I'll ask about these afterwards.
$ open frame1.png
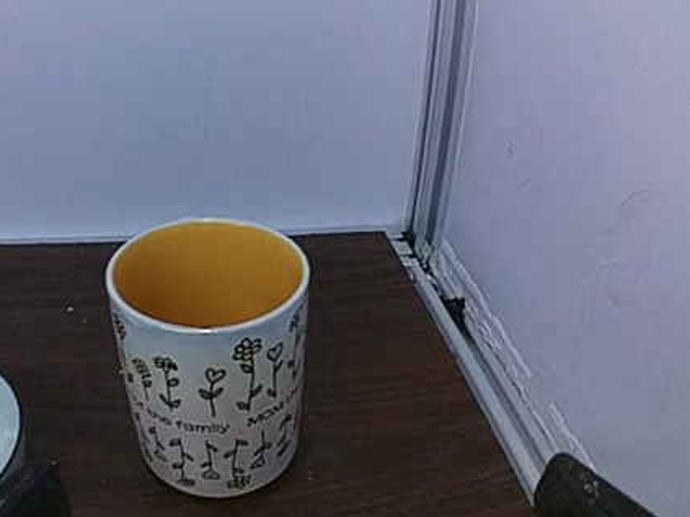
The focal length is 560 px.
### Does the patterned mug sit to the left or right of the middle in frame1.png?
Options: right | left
left

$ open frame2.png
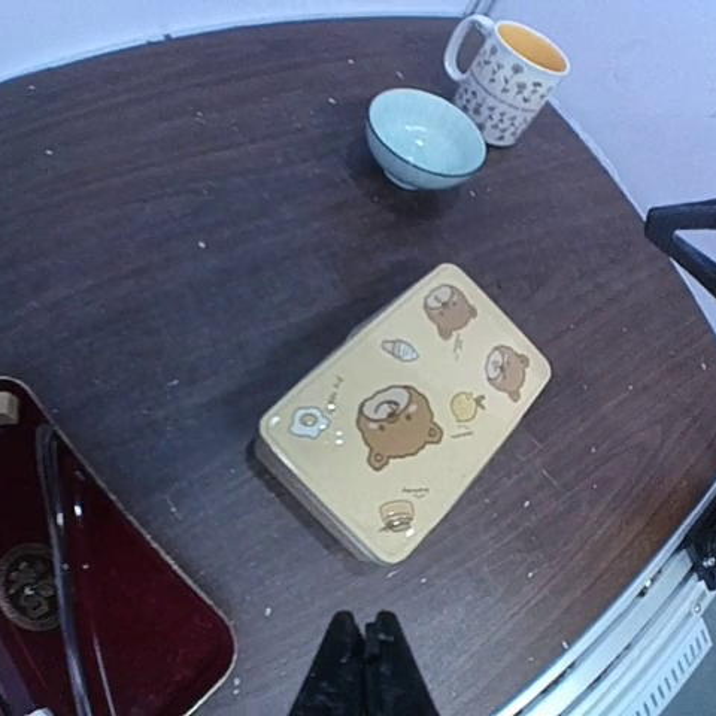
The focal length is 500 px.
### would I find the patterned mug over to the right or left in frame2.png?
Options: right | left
right

